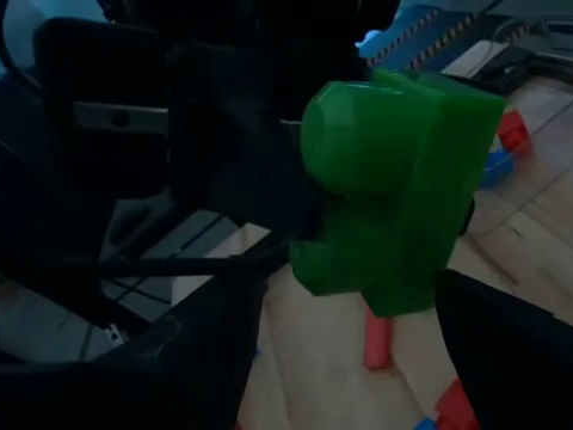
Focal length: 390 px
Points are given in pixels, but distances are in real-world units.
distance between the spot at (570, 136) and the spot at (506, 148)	71 mm
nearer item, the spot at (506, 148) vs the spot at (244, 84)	the spot at (244, 84)
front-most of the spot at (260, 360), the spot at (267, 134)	the spot at (267, 134)
